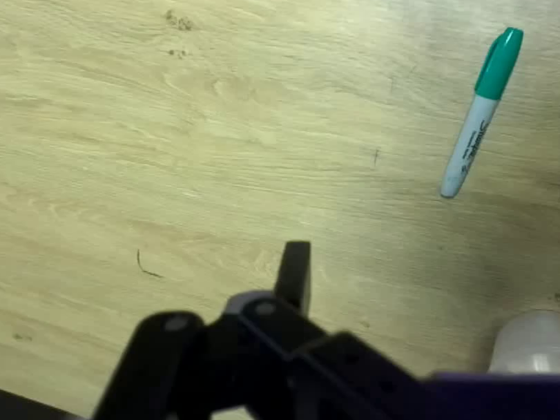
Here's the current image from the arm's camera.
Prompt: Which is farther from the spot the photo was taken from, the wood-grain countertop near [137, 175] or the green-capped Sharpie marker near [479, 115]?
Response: wood-grain countertop

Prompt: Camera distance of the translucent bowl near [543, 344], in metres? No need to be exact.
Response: 0.39

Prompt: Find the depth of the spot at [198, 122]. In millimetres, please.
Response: 478

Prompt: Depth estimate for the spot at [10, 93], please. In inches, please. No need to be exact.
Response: 21

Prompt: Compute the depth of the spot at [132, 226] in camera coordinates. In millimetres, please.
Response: 555

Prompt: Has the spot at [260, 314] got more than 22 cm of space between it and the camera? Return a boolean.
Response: False

